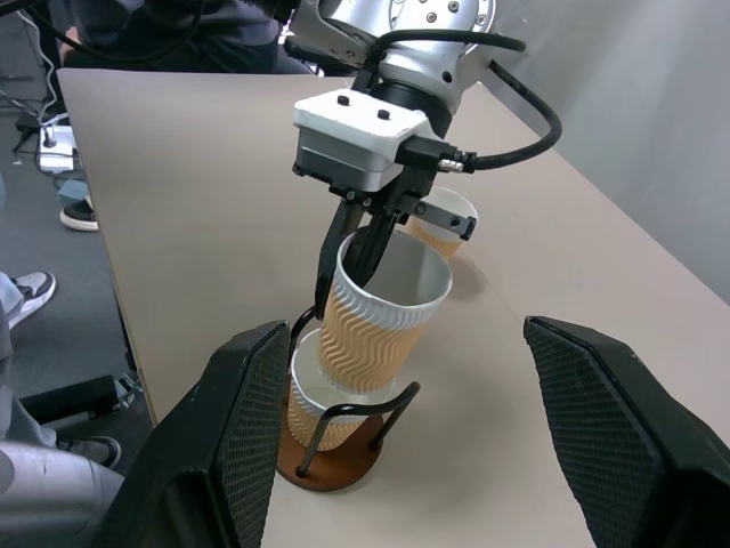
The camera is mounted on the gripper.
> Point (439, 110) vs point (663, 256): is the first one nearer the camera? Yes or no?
Yes
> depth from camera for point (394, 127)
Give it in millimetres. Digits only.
186
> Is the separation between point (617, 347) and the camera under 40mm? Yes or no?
No
